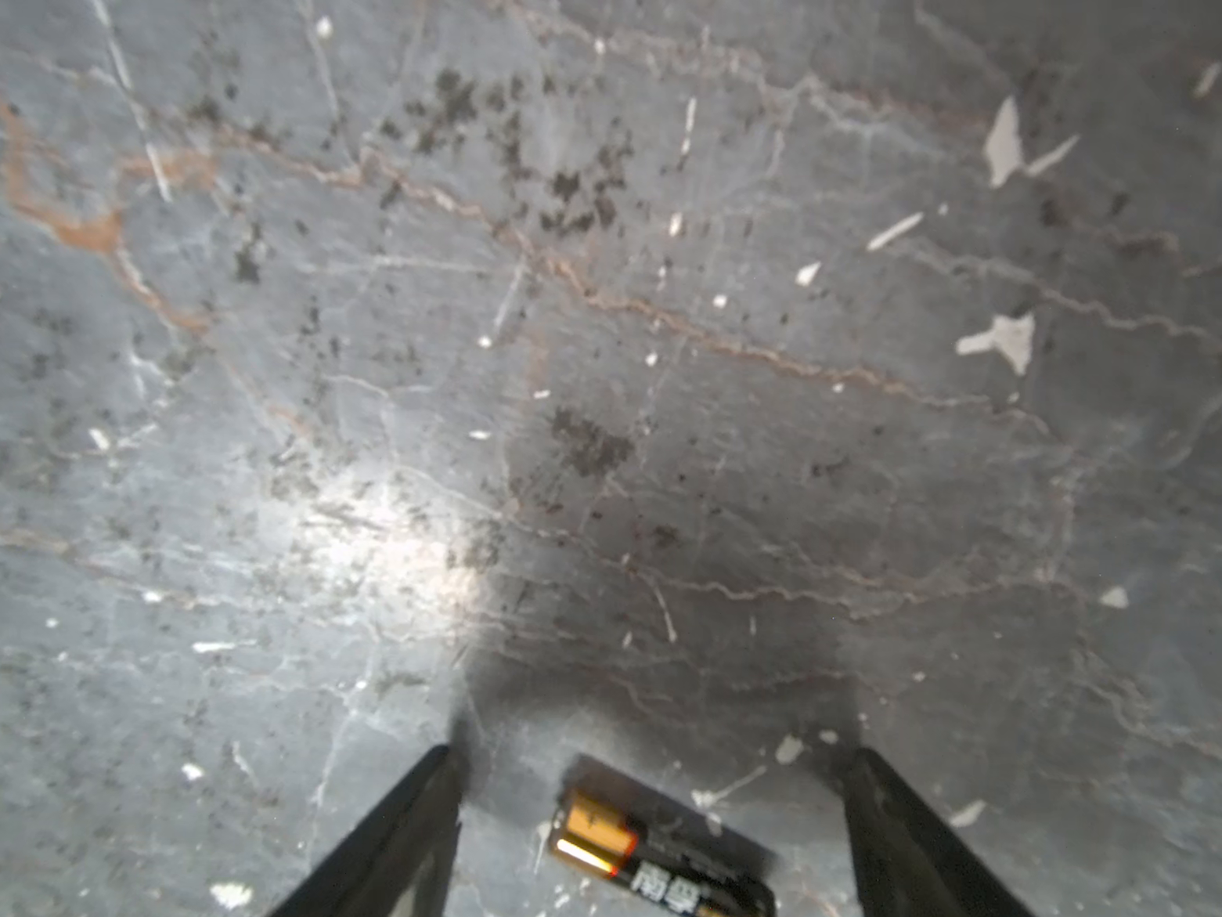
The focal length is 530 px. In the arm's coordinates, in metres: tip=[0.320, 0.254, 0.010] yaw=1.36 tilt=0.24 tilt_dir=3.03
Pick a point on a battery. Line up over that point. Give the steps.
Battery: at (600, 836)
Going straight down, the gripper lands at: (648, 763)
Error right in the picture ≈ -0.008 m
Error up in the picture ≈ -0.011 m
Picture right, in the arm's axes = (cos(yaw), sin(yaw)) = (cos(1.36), sin(1.36)) = (0.209, 0.978)
Picture up, in the arm's axes = (-sin(yaw), cos(yaw)) = (-0.978, 0.209)
Move = error right × picture right + error up × picture up = -0.008 × (0.209, 0.978) + (-0.011) × (-0.978, 0.209) = (0.009, -0.010) m
New position = tip + move = (0.320, 0.254) + (0.009, -0.010) = (0.329, 0.244) m
Length of the move = √(0.009² + (-0.010)²) = 0.013 m
Lined up to begin with (within 0.02 m)? 0.013 < 0.02, so yes
